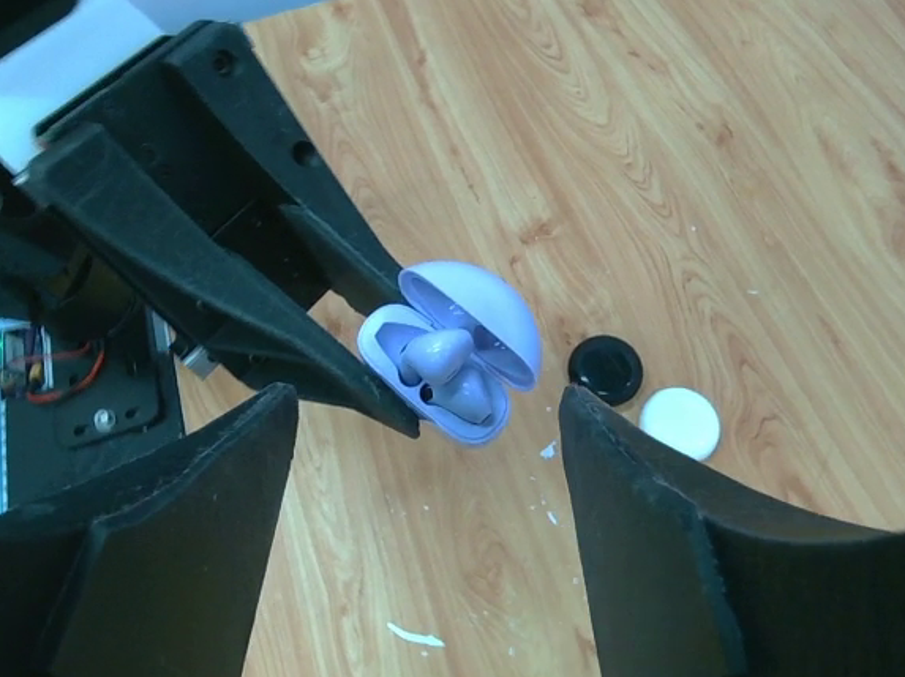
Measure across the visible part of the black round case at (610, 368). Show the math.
Physical size ≈ 4.9 cm
Edges: (575, 348), (641, 386)
Size in the image = √((641 - 575)² + (386 - 348)²) = 76 px
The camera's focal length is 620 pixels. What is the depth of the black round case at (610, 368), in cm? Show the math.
Depth = focal length · physical size / size in the image = 620 · 4.9 / 76 = 40.0 cm
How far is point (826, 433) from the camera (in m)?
0.396
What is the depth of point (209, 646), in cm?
9.8
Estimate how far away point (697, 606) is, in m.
0.070
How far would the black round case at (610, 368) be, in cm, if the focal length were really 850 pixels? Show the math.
Depth = focal length · physical size / size in the image = 850 · 4.9 / 76 = 54.8 cm
